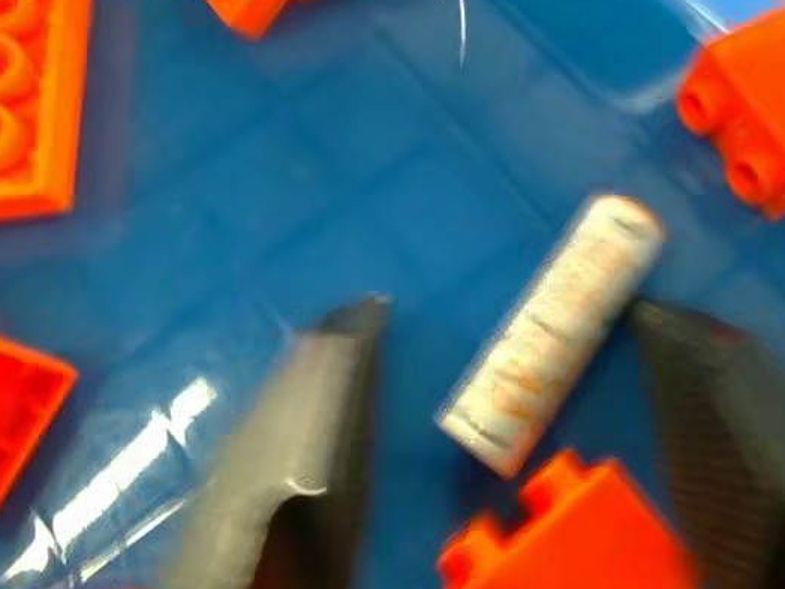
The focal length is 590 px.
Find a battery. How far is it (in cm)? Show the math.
Position in the image: (523, 372)
Edge pixels: (472, 451), (641, 204)
Span in the image = sqrt((641 - 472)^2 + (451 - 204)^2) = 299 px
Actual span ≈ 5.1 cm
Distance = focal length * actual span / span in the image = 590 * 5.1 / 299 = 10.1 cm
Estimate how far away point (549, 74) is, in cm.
12.2
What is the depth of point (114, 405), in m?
0.10
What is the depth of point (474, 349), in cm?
10.6
